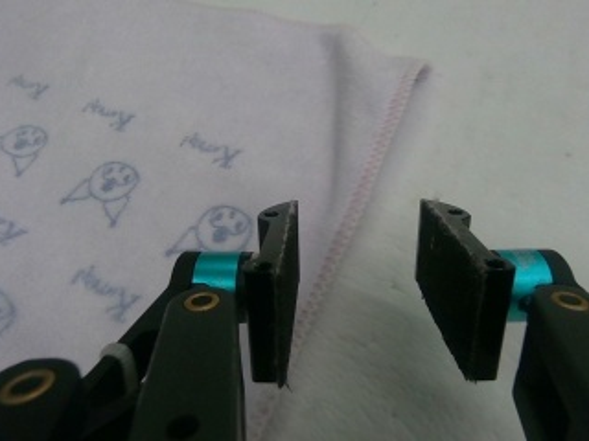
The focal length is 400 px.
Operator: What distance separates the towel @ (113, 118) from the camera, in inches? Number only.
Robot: 6.9
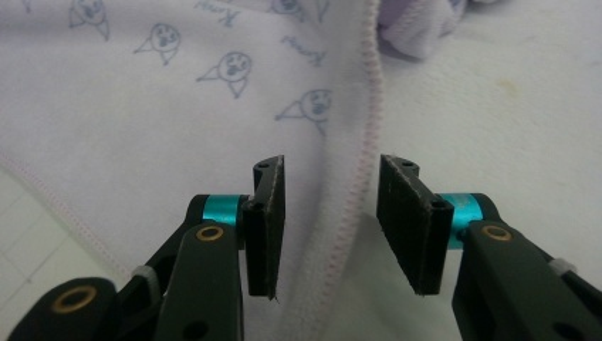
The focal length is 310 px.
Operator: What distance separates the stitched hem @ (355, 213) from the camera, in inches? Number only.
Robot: 3.8
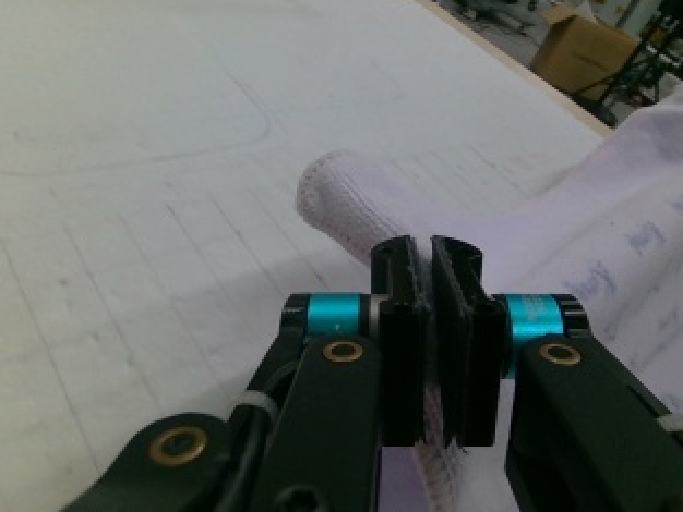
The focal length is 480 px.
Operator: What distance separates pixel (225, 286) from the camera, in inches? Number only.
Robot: 7.4
